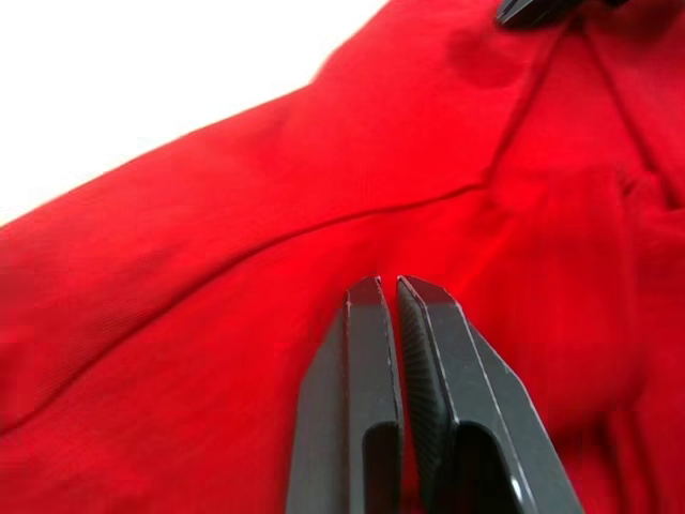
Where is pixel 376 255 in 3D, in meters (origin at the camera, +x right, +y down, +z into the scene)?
(0.009, -0.001, 0.107)

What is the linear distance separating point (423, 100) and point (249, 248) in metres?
0.085

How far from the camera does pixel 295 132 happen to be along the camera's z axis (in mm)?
136

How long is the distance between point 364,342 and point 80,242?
8.0 cm

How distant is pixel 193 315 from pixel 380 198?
0.057 m

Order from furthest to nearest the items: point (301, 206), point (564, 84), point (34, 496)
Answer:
1. point (564, 84)
2. point (301, 206)
3. point (34, 496)

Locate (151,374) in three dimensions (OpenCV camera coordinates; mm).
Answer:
(-41, 25, 89)

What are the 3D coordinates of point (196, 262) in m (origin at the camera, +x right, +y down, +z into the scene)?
(-0.035, 0.001, 0.102)

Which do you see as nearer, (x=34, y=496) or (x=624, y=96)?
(x=34, y=496)

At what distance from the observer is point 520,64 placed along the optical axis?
6.32 inches

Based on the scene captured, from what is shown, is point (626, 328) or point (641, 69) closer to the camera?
point (626, 328)

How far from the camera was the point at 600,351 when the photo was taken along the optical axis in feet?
0.281

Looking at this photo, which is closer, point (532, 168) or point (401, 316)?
point (401, 316)

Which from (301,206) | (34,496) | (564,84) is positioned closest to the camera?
(34,496)

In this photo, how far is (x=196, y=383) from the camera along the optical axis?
3.47 inches

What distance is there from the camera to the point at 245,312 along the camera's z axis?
3.83 inches

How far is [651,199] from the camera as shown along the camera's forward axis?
119 mm

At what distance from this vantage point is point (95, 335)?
0.303ft

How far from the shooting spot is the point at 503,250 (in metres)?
0.108

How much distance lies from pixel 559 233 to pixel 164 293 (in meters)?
0.100

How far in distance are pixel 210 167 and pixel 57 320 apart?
5.7 centimetres

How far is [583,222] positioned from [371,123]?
0.070 m

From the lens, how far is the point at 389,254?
10.8 centimetres
